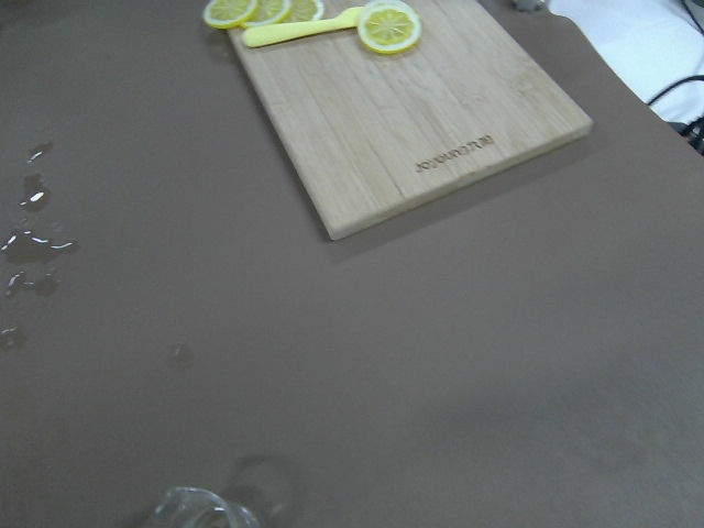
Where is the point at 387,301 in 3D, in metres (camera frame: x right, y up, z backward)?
(0.026, -0.029, -0.377)

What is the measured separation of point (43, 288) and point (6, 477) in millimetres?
141

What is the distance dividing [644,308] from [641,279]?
2.3 cm

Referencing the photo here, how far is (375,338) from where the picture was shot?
364 millimetres

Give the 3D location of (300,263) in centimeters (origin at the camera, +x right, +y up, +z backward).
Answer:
(-4.1, -0.1, -39.9)

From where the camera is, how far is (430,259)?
392 millimetres

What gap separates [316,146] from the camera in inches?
17.05

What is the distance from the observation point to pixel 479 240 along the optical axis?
0.397 m

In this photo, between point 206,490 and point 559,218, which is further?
point 559,218

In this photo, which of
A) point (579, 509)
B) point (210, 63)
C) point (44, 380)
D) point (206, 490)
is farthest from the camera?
point (210, 63)

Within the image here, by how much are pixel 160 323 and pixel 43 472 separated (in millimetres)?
120

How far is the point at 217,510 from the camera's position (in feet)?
1.040

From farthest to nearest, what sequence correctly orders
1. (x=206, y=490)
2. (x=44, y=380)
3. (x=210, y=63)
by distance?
(x=210, y=63) > (x=44, y=380) > (x=206, y=490)

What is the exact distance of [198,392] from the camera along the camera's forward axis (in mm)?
355

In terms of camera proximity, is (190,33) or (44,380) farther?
(190,33)

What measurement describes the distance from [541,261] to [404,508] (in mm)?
202

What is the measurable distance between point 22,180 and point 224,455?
322 millimetres

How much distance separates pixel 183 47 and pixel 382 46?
0.216 metres

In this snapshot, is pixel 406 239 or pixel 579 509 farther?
pixel 406 239

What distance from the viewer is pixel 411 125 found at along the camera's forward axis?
1.431ft

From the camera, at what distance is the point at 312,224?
0.415 meters

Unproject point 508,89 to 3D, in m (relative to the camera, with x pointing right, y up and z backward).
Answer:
(0.137, 0.153, -0.449)

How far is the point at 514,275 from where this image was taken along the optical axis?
38.0 cm
